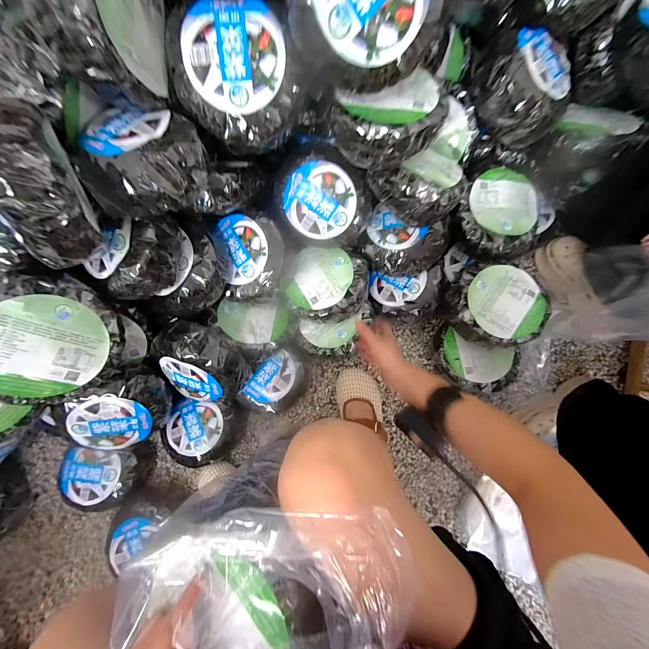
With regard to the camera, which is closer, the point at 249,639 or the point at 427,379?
the point at 249,639

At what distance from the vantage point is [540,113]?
0.52 metres

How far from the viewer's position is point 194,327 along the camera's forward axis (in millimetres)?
544

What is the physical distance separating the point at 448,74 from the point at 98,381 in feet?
2.85

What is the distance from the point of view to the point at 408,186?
1.612 feet

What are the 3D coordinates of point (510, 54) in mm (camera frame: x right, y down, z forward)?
(303, -442, 479)

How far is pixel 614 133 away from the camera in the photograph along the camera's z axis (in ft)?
1.81

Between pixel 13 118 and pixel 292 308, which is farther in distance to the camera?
pixel 292 308

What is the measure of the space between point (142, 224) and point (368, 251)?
42.2 cm

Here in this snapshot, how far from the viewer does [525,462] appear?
0.995 feet

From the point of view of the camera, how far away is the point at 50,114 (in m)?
0.40

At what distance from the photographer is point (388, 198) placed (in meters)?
0.52

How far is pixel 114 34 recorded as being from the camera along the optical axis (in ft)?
1.11

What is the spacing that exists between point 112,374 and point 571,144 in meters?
0.97

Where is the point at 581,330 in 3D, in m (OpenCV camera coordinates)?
(0.610, 0.015, 0.697)

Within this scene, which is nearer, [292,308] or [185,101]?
[185,101]

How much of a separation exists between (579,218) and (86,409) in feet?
3.76

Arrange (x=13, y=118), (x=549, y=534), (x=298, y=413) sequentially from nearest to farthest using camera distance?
(x=549, y=534) < (x=13, y=118) < (x=298, y=413)

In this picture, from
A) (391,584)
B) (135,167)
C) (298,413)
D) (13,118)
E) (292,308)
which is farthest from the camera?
(298,413)

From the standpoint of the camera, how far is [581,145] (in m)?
0.56

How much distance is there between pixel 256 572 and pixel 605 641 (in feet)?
0.80

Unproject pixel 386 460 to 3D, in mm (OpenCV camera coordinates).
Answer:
(75, 164, 355)

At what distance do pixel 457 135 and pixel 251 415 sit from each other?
767mm
